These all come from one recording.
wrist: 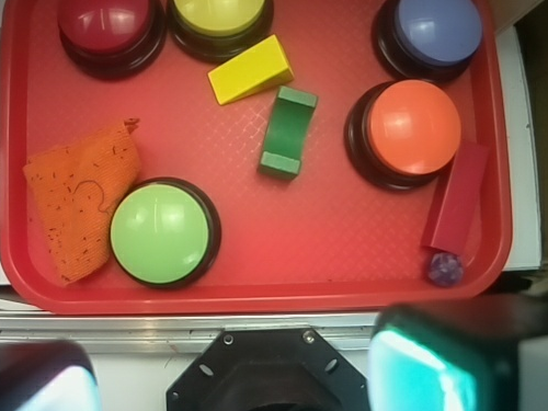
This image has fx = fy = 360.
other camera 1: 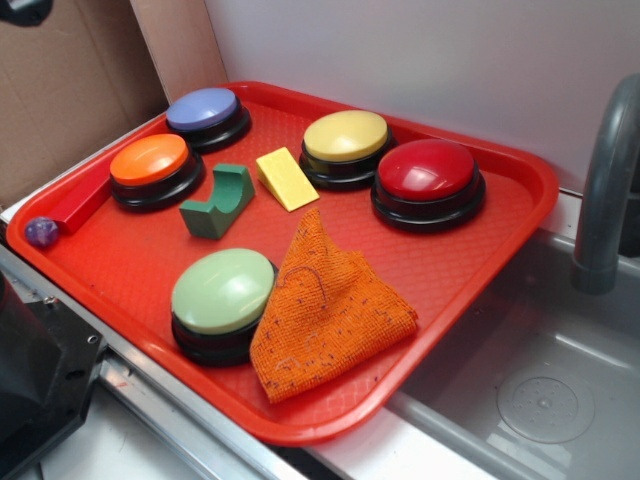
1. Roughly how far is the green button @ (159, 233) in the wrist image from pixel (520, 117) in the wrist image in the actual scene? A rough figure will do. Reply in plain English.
The distance is about 33 centimeters.
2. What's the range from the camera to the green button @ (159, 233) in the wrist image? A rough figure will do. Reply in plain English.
24 centimeters.
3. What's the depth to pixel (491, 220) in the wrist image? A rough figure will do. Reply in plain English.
About 30 centimeters.
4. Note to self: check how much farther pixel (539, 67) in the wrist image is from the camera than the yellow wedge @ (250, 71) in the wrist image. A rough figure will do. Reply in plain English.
Something like 5 centimeters.
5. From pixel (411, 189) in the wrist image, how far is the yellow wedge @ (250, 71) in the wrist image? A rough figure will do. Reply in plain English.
I'd say 16 centimeters.
